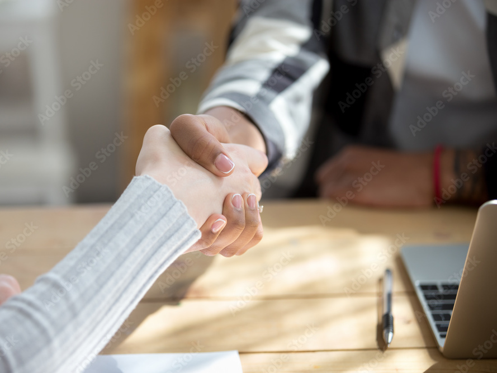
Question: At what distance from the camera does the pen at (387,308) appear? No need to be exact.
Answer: ~694 millimetres

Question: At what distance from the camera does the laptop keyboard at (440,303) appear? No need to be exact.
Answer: ~702 millimetres

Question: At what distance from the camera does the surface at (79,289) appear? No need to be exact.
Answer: ~546 millimetres

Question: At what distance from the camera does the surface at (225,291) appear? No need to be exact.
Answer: ~734 millimetres

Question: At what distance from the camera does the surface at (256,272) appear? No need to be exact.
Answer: ~764 millimetres

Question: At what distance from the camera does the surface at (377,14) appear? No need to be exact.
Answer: ~980 millimetres

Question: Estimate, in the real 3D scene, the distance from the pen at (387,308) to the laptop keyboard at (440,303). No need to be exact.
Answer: ~59 millimetres

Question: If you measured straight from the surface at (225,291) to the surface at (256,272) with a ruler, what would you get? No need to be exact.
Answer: ~51 millimetres

